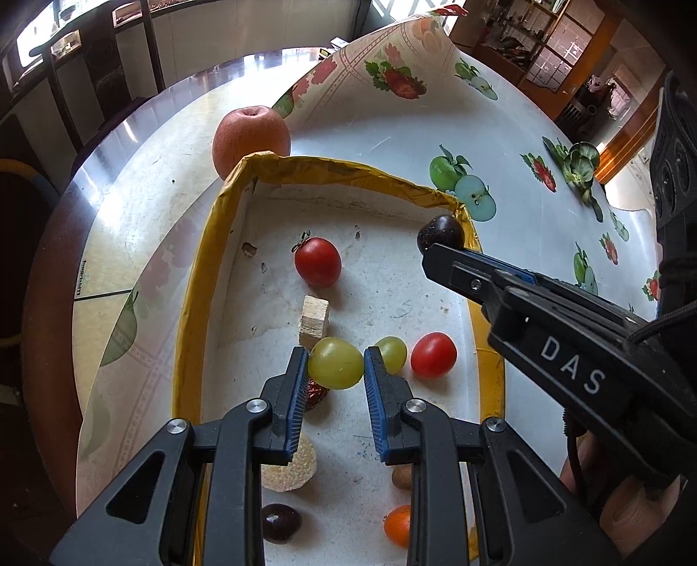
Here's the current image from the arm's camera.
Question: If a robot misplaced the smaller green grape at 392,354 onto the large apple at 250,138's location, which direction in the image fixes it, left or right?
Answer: Right

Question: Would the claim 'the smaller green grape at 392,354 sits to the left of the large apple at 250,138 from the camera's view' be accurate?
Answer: No

